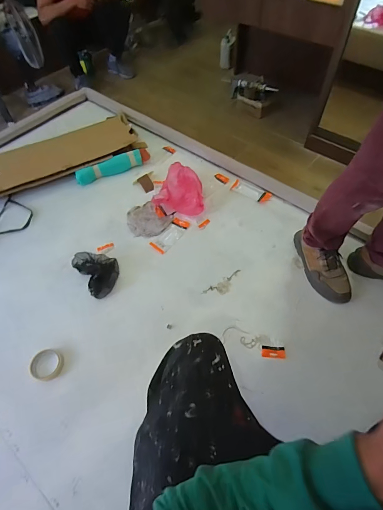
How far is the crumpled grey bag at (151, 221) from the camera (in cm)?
121.1
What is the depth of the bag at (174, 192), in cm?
123.6
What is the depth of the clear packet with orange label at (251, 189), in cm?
129.8
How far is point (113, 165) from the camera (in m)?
1.325
